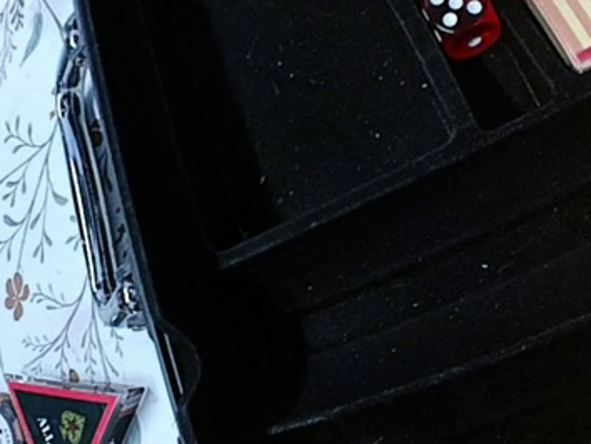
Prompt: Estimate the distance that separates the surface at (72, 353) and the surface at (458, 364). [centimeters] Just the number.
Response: 14.0

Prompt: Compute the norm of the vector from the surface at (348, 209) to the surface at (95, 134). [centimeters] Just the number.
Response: 11.6

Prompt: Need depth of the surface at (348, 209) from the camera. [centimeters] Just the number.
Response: 13.1

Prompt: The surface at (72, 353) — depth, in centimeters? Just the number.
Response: 19.5

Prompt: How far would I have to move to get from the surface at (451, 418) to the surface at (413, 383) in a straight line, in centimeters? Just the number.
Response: 1.9

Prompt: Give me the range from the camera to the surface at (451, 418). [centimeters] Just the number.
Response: 12.8

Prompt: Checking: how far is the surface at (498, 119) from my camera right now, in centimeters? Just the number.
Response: 12.6

